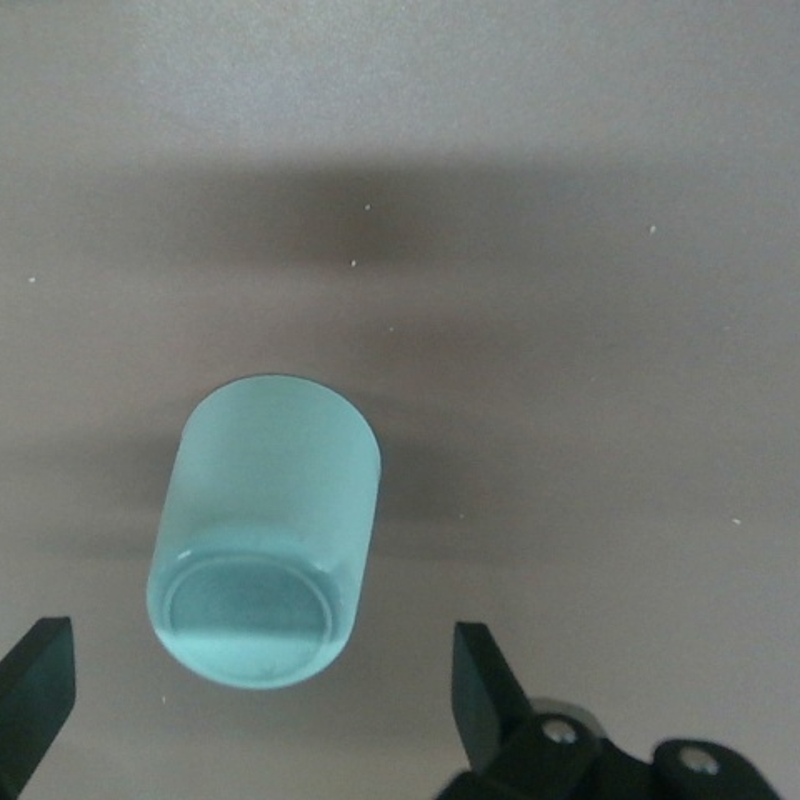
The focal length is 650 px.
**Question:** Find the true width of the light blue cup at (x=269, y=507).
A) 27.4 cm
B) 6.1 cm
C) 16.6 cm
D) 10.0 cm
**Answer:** B)

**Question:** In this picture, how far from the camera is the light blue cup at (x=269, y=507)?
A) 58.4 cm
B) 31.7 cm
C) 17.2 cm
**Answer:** C)

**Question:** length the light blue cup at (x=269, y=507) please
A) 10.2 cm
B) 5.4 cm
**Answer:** A)

